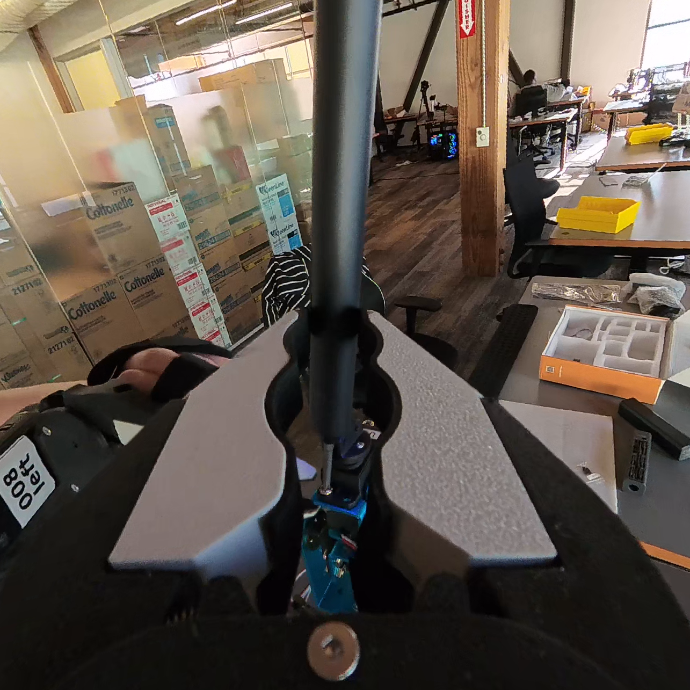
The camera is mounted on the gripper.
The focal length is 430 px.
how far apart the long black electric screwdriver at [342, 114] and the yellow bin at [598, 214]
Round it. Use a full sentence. Measured point to point, the long black electric screwdriver at [342, 114] and the yellow bin at [598, 214] are 2.3 m apart.
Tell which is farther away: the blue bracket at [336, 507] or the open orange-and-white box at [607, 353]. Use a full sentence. Out of the blue bracket at [336, 507] and the open orange-and-white box at [607, 353], the one further from the camera is the open orange-and-white box.
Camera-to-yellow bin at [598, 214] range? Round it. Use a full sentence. The yellow bin at [598, 214] appears at a camera distance of 2.0 m.
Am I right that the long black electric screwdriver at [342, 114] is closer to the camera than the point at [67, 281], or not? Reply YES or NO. YES
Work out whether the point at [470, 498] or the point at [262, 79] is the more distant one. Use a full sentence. Measured from the camera, the farther of the point at [470, 498] and the point at [262, 79] is the point at [262, 79].
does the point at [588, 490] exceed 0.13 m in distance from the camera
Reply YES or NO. NO
